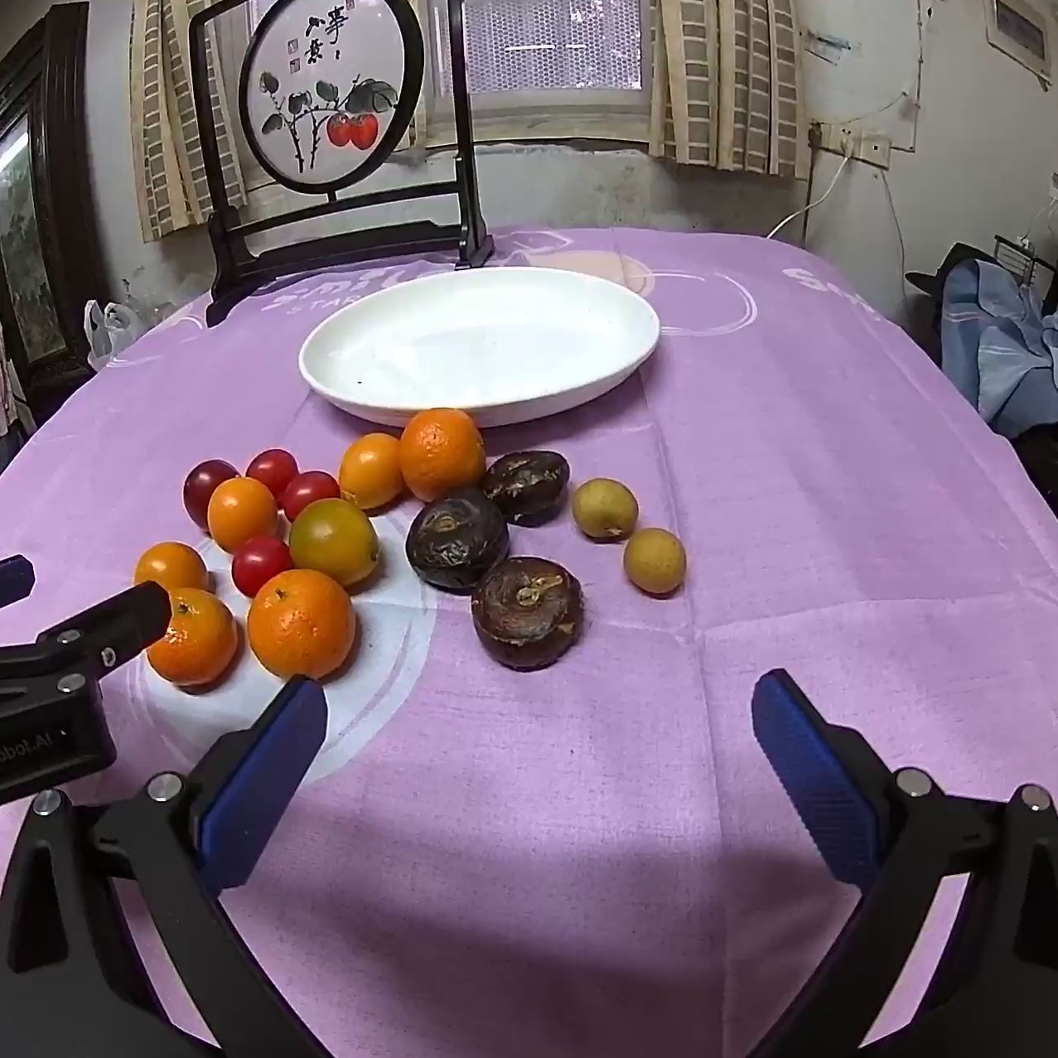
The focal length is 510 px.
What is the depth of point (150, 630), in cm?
11.7
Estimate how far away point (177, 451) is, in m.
0.30
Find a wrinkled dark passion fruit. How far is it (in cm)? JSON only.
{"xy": [529, 612], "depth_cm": 17.9}
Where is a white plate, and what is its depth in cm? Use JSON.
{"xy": [500, 343], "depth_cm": 36.9}
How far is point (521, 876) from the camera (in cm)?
12.9
